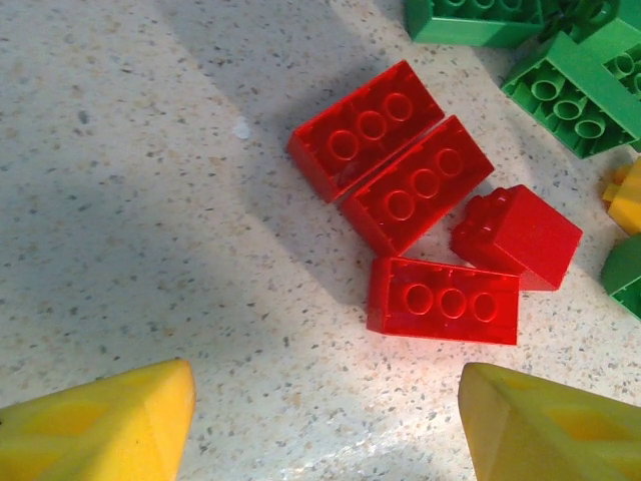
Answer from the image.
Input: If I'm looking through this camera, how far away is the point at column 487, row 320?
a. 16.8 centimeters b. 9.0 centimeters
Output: a
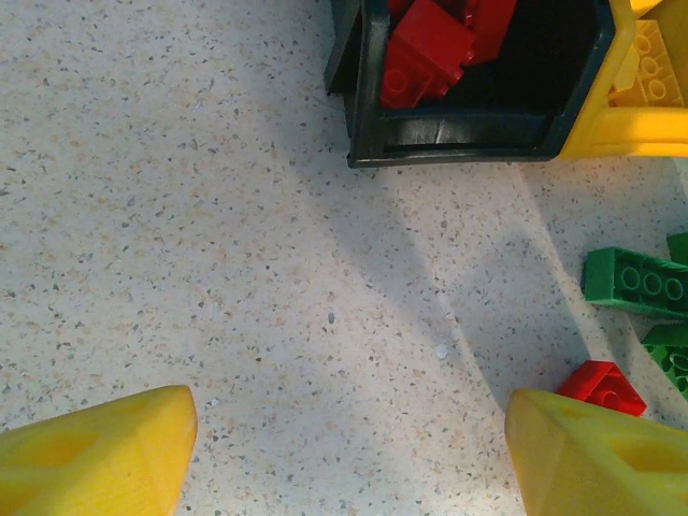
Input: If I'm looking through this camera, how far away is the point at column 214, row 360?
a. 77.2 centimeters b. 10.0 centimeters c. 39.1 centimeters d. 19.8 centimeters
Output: d
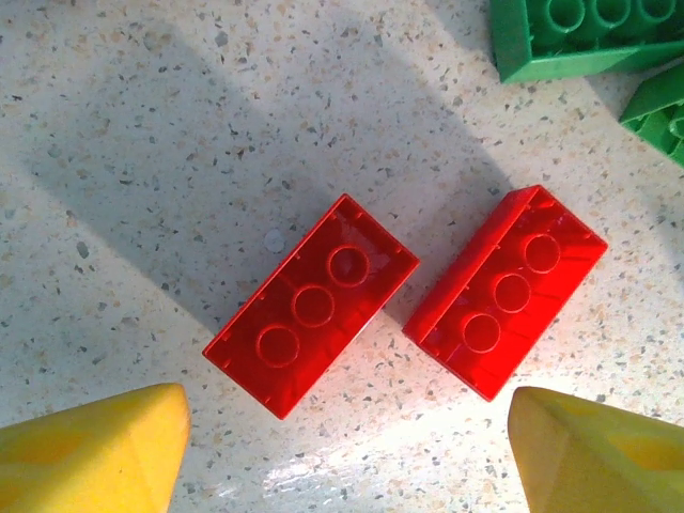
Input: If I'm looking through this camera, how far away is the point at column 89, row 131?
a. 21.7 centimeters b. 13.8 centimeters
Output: b
